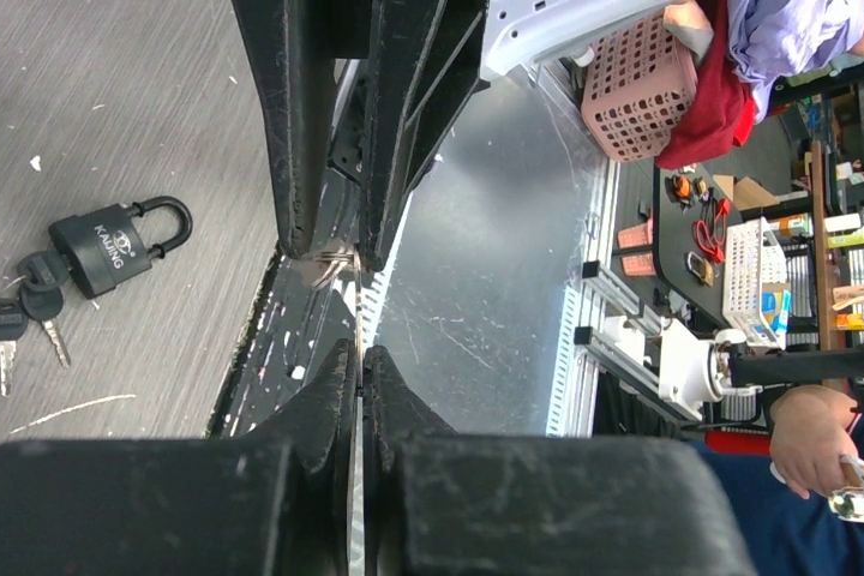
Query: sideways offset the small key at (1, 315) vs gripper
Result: Looks like 23.1 cm to the left.
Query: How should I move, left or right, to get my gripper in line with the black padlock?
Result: The answer is left.
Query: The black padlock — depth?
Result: Maybe 35.5 cm.
